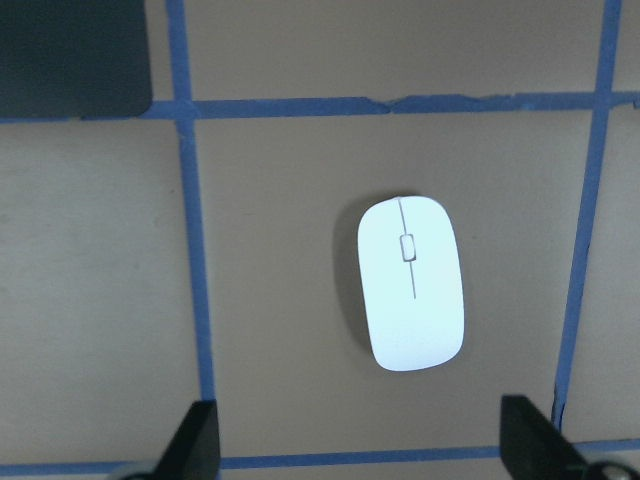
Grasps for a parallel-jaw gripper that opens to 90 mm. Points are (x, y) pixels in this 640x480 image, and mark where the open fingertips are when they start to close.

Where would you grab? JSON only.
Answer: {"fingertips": [[344, 295], [474, 272]]}

